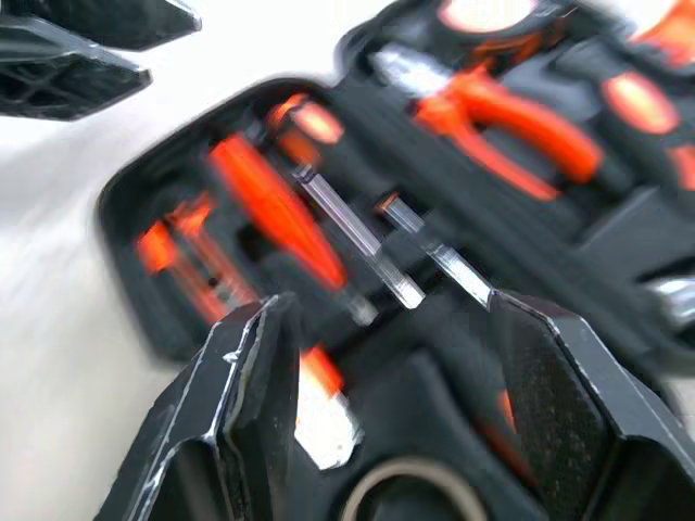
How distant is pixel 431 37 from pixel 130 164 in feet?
0.596

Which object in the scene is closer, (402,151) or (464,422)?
(464,422)

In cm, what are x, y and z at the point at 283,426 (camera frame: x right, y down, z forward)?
(-1.0, 2.9, 7.6)

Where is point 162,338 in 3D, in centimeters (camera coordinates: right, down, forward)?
(-7.6, 3.2, 18.1)

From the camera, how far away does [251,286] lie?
0.643 feet

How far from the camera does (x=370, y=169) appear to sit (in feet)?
0.697

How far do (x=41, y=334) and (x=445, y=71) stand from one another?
25.7 cm

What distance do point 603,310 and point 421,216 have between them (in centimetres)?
8.5

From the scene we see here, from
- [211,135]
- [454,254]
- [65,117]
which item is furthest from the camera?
[211,135]

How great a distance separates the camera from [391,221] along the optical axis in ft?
0.659

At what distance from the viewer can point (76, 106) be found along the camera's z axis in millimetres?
152

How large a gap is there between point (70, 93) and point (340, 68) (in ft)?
0.457

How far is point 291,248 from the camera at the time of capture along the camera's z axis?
0.201 meters

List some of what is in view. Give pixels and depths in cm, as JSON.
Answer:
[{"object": "screwdriver shafts", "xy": [348, 232], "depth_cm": 20.2}]

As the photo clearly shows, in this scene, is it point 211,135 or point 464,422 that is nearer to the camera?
point 464,422

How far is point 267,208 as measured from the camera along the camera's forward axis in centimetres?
21.0

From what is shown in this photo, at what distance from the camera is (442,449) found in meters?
0.160

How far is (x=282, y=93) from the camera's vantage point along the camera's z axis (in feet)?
0.774
